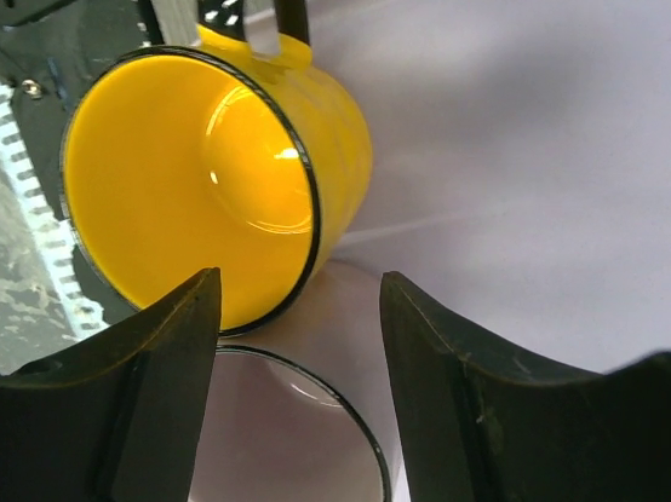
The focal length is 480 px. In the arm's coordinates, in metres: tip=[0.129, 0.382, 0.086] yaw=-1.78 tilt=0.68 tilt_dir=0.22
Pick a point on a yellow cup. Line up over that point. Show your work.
Yellow cup: at (217, 154)
Going straight down, the gripper lands at: (352, 220)
Gap right in the picture ≈ -0.059 m
Gap up in the picture ≈ 0.030 m
Picture right, in the arm's axes = (cos(yaw), sin(yaw)) = (cos(-1.78), sin(-1.78)) = (-0.208, -0.978)
Picture up, in the arm's axes = (-sin(yaw), cos(yaw)) = (0.978, -0.208)
Move = gap right * picture right + gap up * picture up = -0.059 * (-0.208, -0.978) + 0.030 * (0.978, -0.208) = (0.042, 0.051) m
Goal = tip + move = (0.129, 0.382) + (0.042, 0.051) = (0.171, 0.433) m
Distance to move = sqrt(0.042^2 + 0.051^2) = 0.066 m
Lined up to begin with (within 0.02 m)? 0.066 >= 0.02, so no
